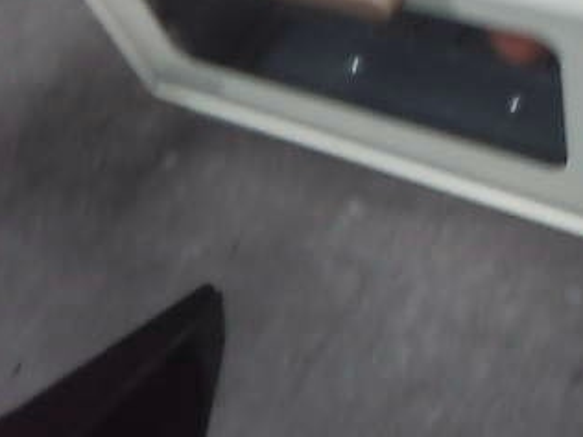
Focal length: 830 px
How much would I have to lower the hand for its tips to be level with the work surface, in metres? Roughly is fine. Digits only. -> 0.26
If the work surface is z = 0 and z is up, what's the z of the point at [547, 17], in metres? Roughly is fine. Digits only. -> 0.17
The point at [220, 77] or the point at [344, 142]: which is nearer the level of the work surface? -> point at [344, 142]
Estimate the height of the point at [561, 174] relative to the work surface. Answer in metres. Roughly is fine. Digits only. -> 0.06
